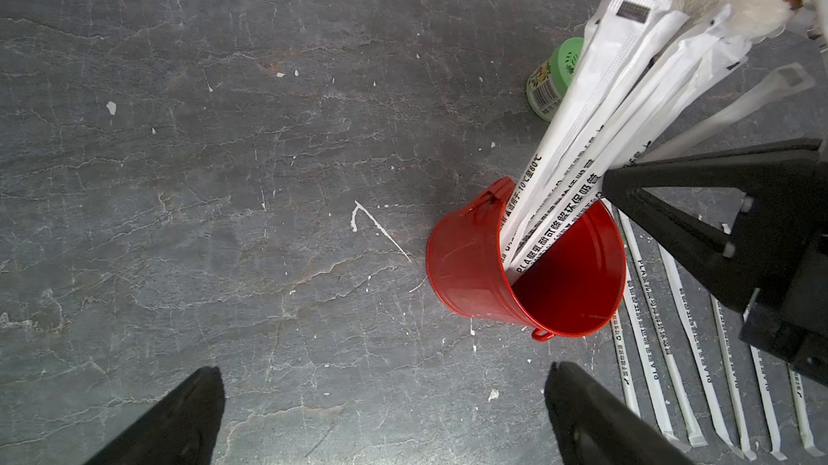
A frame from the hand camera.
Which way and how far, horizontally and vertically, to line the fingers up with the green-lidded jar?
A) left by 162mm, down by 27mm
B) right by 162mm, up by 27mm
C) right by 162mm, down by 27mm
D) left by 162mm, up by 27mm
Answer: B
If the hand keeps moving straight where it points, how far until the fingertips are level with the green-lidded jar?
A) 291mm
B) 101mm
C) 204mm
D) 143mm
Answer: A
